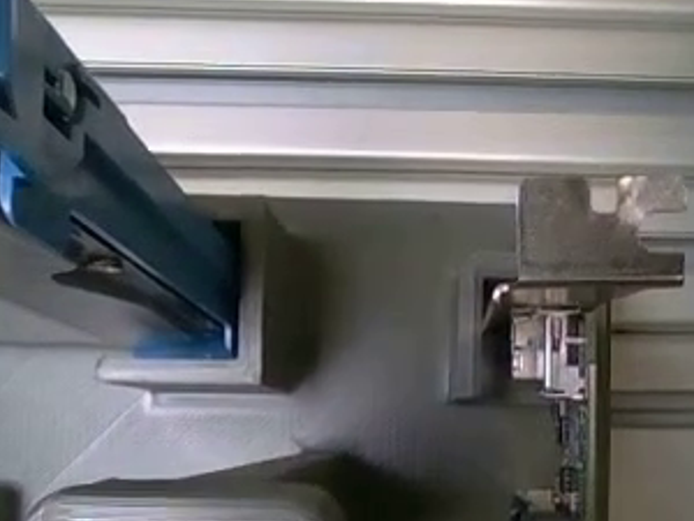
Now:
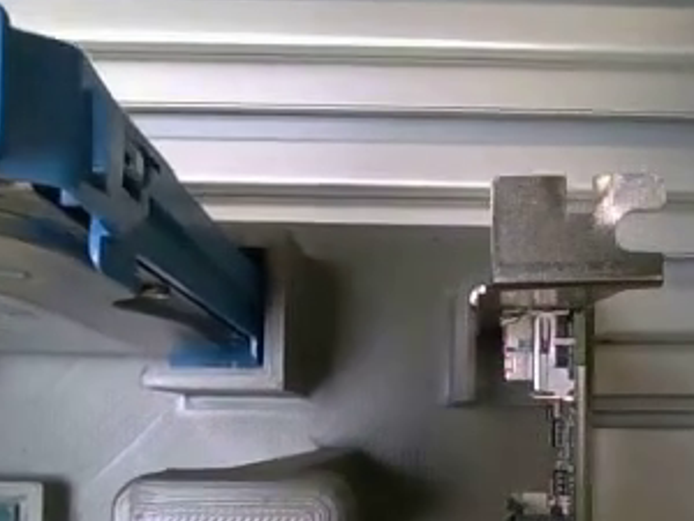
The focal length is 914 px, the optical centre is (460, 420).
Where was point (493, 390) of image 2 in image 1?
[500, 387]
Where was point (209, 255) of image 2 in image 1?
[169, 222]
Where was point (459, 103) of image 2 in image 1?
[458, 66]
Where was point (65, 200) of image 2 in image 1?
out of view
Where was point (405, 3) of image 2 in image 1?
out of view
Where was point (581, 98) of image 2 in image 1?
[594, 62]
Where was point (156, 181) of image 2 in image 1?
[93, 117]
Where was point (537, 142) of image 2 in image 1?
[549, 111]
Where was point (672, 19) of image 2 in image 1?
out of view
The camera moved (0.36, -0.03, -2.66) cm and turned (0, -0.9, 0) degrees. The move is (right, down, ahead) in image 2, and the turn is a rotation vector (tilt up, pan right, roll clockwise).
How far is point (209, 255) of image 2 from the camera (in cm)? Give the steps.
Same point in image 1: (169, 222)
Lens distortion: small
Without the rotation = (169, 222) rotated by (0, 0.9, 0) degrees = (185, 223)
Disparity in y = 223 − 255 = -32 px
Pixels from centre = 223 − 420 = -197 px
Depth = (focal length × move down − pixels from centre × move ahead) / disparity = (914 × (-0.03) − (-197) × (-2.66)) / (-32) = (-27.42 − 524.02) / (-32) = -551.44 / (-32) = 17.2 cm
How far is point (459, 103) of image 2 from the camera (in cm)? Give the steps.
Same point in image 1: (458, 66)
Lens distortion: small
Without the rotation = (458, 66) rotated by (0, 0.9, 0) degrees = (472, 66)
Disparity in y = 66 − 103 = -37 px
Pixels from centre = 66 − 420 = -354 px
Depth = (focal length × move down − pixels from centre × move ahead) / disparity = (914 × (-0.03) − (-354) × (-2.66)) / (-37) = (-27.42 − 941.64) / (-37) = -969.06 / (-37) = 26.2 cm
